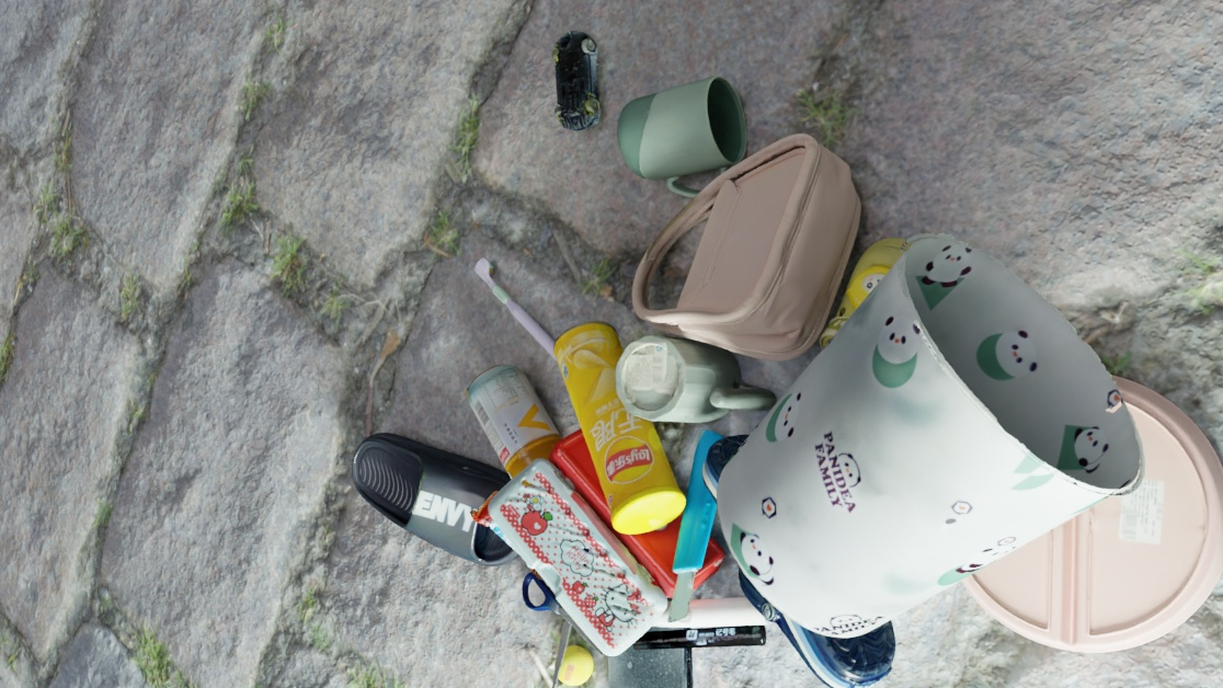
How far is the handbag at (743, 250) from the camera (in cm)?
93.1
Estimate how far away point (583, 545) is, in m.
0.948
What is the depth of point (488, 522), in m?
1.050
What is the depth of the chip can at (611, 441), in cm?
98.0
